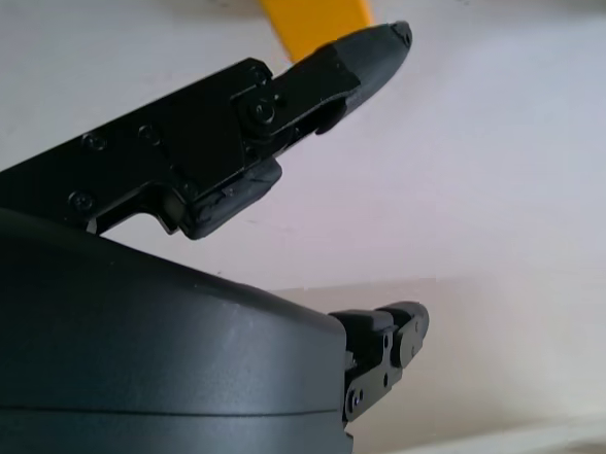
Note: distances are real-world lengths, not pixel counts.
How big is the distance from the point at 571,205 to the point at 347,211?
0.254m

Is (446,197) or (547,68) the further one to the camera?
(446,197)

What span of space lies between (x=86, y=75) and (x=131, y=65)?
0.101 feet

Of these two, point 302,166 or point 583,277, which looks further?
point 583,277

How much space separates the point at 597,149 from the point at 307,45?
0.306m

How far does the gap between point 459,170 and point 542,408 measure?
46.3cm

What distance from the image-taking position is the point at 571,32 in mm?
252

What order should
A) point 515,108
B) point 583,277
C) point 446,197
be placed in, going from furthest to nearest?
point 583,277 → point 446,197 → point 515,108

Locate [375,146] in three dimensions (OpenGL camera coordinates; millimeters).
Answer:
(57, 63, -315)

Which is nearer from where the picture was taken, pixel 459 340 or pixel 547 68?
pixel 547 68

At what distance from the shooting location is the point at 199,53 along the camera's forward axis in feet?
0.791

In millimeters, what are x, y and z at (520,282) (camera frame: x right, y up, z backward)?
(297, -76, -543)

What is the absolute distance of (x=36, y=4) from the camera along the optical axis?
0.218m

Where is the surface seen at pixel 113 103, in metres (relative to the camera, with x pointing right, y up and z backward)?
(-0.124, 0.081, -0.266)

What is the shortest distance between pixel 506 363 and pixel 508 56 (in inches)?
19.33

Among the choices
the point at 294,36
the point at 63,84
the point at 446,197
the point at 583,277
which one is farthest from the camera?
the point at 583,277

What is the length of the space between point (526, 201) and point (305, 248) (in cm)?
23.2

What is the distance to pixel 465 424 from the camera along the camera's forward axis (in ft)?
1.874

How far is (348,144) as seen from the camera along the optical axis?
308mm

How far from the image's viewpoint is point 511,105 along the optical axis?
29.9cm

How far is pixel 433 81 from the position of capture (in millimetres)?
274

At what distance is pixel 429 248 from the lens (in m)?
0.450

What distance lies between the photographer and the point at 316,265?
45.2cm
